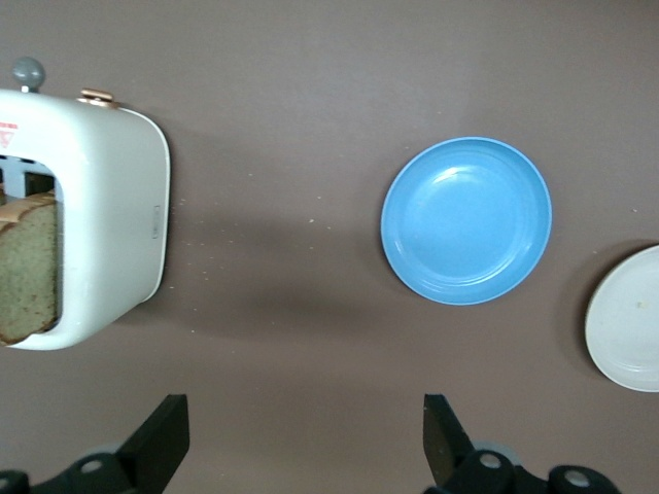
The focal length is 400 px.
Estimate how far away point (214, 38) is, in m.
0.45
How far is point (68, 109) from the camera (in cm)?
31.9
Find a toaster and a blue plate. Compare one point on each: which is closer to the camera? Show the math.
Toaster: pixel (88, 149), depth ~ 32.1 cm
Blue plate: pixel (465, 226), depth ~ 48.4 cm
Compare the depths: 32.1 < 48.4
Closer to the camera: toaster
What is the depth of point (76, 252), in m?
0.33
